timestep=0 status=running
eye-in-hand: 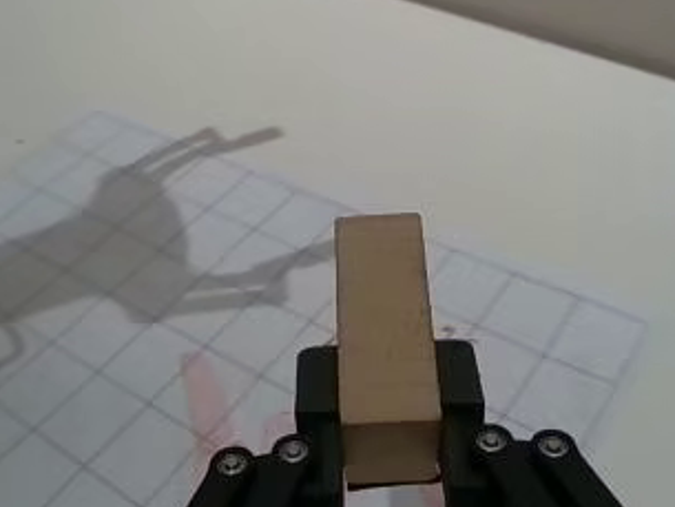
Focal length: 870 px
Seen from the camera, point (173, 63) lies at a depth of 18.0 in.
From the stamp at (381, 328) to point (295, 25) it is 13.0 in.
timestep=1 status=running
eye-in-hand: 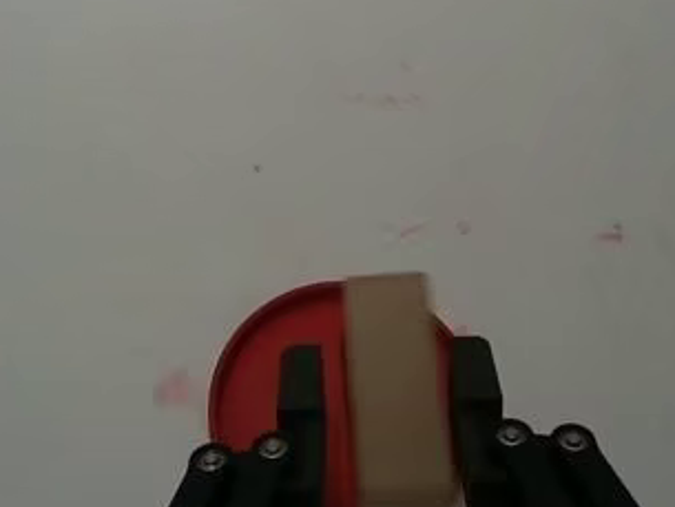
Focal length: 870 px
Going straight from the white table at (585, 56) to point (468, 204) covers 3.2 in.
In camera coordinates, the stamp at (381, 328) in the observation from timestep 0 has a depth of 6.7 in.
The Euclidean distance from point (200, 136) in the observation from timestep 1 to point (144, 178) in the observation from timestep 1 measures 0.9 in.
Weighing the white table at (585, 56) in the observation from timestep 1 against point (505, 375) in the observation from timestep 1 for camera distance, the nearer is point (505, 375) in the observation from timestep 1.
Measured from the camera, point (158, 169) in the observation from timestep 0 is 15.7 in away.
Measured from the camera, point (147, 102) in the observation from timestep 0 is 17.2 in away.
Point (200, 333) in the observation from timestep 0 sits 12.9 in from the camera.
